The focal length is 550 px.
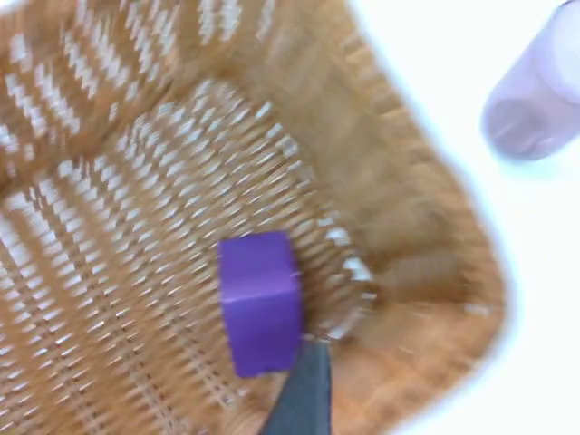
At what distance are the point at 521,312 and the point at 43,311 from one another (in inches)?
12.08

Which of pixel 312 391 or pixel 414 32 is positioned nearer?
pixel 312 391

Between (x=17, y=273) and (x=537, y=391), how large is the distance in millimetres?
339

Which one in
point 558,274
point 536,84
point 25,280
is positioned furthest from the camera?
point 558,274

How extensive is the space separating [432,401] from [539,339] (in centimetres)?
21.2

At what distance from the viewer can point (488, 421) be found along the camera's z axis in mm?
357

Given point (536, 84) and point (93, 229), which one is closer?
point (536, 84)

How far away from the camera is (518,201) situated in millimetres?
390

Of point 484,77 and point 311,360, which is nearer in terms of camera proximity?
point 311,360

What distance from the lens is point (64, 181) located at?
0.360 metres

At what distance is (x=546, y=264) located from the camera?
38.2 cm

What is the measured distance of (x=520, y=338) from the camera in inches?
14.54

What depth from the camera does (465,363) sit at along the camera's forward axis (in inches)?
7.72

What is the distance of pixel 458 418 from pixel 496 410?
26 mm

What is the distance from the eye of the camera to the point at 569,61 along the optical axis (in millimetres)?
289

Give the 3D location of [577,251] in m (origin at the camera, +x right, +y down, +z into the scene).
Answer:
(0.199, 0.013, 0.385)

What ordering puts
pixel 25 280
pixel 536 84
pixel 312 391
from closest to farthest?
pixel 312 391 → pixel 536 84 → pixel 25 280

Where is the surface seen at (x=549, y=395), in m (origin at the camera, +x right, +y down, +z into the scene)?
(0.169, 0.106, 0.363)

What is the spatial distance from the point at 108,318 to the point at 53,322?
3.3 centimetres

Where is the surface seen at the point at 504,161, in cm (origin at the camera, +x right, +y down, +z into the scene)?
(15.3, -5.1, 39.6)

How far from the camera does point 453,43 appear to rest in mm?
411

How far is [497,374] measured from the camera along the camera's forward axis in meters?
0.363

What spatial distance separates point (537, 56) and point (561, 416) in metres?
0.226
